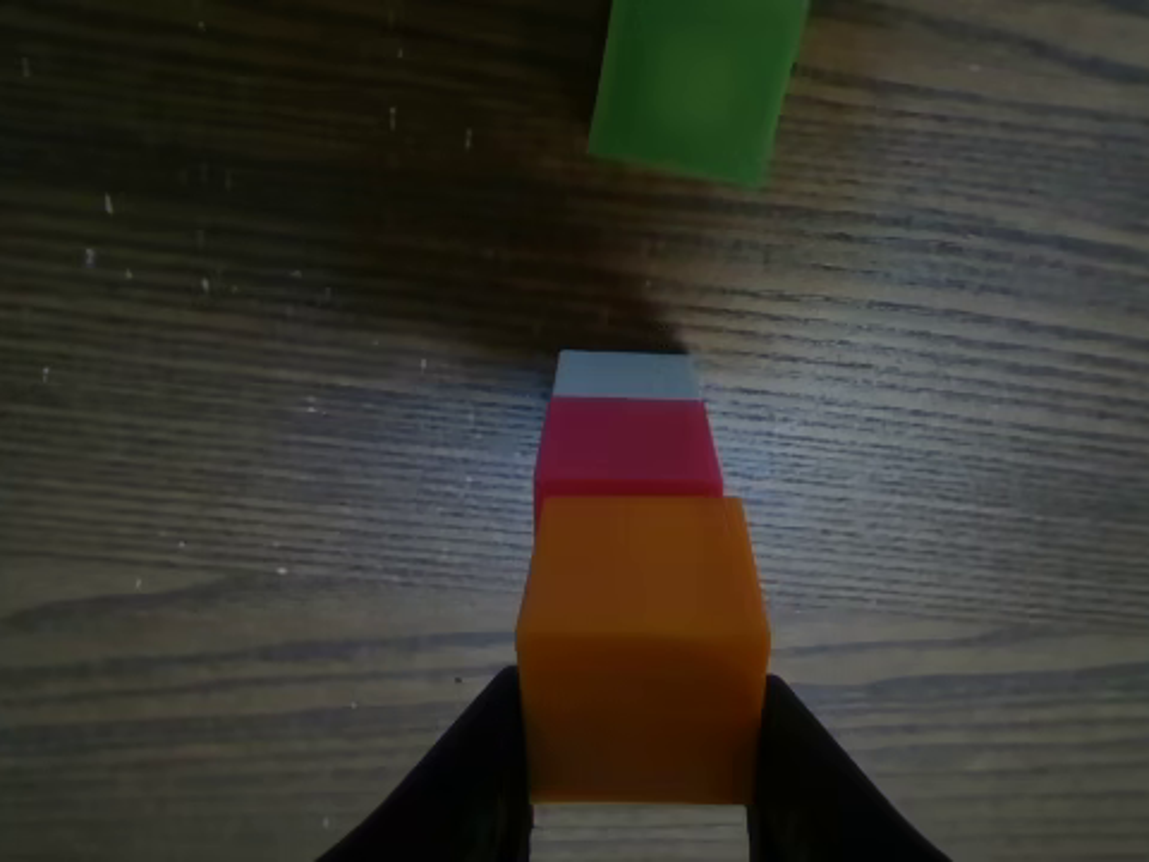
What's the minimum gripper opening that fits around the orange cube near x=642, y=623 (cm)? ~2.5 cm
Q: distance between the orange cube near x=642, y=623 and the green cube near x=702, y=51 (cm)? ~7.4 cm
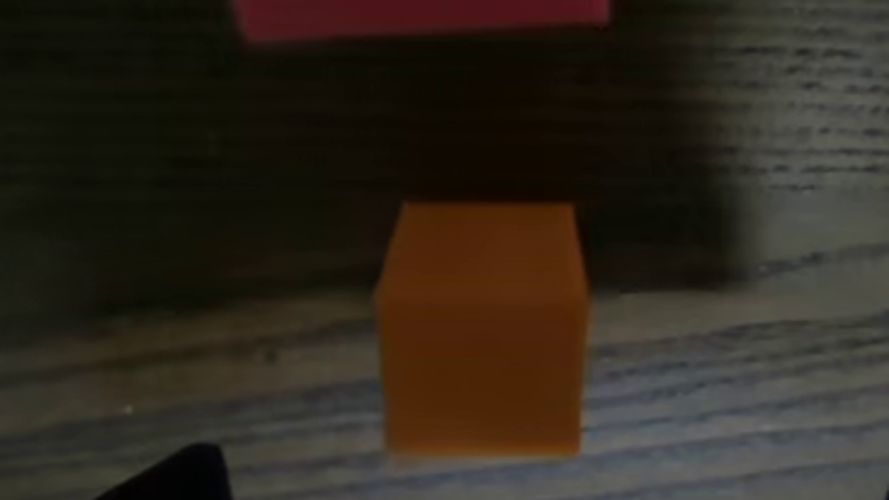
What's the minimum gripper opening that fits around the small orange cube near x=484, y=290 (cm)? ~2.5 cm
